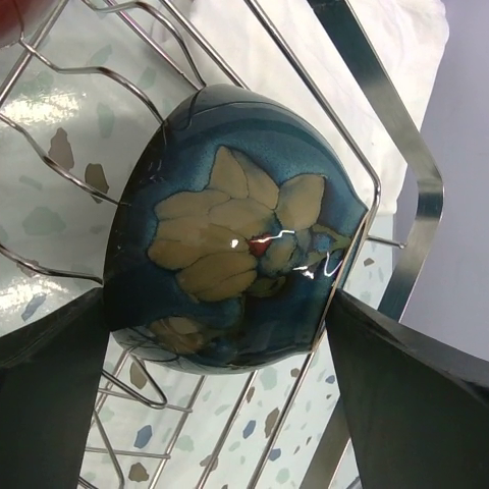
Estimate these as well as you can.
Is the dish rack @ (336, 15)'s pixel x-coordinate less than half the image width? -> no
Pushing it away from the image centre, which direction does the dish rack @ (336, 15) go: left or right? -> right
